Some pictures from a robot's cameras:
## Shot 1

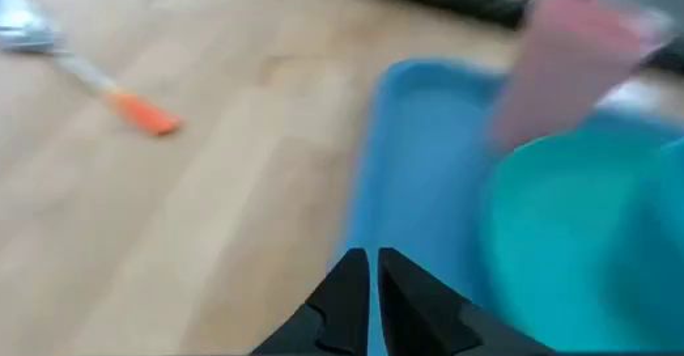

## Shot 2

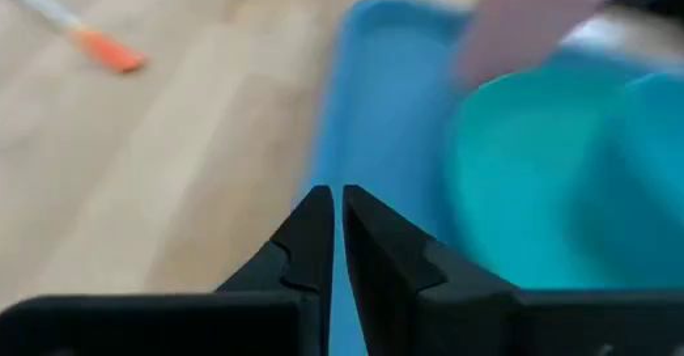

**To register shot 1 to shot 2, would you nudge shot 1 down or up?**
Up

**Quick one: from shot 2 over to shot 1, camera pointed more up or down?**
Up

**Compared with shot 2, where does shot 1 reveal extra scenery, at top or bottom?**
Top

